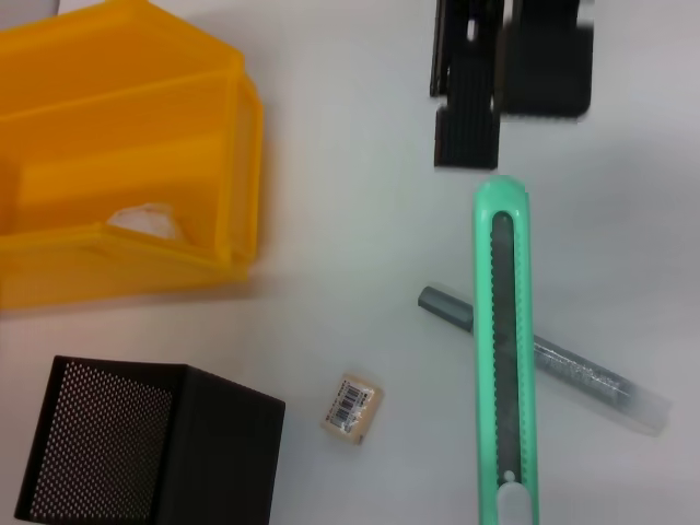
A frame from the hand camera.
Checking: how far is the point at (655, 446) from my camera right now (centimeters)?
Approx. 31.4cm

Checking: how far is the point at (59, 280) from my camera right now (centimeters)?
Approx. 39.1cm

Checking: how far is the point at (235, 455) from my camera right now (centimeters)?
Approx. 32.2cm

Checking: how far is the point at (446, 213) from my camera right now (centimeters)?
Approx. 38.7cm

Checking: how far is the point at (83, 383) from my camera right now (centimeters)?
Approx. 31.8cm

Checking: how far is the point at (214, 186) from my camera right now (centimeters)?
Approx. 44.5cm

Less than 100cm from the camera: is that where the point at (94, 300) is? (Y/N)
Y

